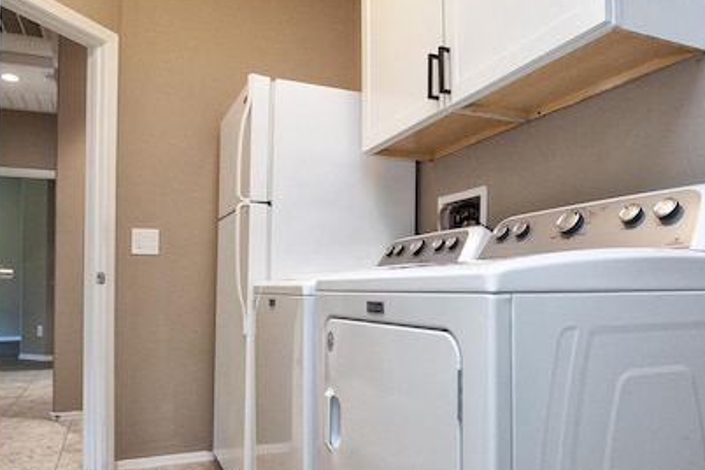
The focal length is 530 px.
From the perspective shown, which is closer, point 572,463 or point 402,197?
point 572,463

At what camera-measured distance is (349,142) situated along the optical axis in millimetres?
2259

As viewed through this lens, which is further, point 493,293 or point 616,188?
point 616,188

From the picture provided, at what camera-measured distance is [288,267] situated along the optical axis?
2121 millimetres

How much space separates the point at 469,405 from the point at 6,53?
15.6ft

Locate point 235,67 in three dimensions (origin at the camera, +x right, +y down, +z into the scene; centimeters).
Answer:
(-62, -88, 291)

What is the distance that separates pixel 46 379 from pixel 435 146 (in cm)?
465

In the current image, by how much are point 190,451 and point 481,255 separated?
1959 mm

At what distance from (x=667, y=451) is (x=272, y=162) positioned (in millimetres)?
1644

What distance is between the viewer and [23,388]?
4543mm

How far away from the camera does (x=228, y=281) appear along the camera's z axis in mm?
2413

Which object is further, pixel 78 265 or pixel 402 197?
pixel 78 265

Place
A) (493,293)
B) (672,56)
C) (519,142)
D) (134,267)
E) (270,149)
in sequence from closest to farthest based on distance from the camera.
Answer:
(493,293) → (672,56) → (519,142) → (270,149) → (134,267)

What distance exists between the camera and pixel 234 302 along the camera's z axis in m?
2.30

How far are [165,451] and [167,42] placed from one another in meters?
2.08

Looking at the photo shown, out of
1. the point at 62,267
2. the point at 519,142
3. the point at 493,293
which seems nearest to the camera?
the point at 493,293

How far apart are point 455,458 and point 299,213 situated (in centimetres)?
147

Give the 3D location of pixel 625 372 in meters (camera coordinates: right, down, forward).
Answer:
(0.43, 0.22, 0.83)

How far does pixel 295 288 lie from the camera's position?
153cm

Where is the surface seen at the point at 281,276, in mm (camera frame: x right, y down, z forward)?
(-281, 168, 2115)

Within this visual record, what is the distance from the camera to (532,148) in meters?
1.68

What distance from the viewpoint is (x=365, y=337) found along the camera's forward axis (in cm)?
110

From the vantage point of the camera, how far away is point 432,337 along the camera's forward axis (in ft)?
2.86
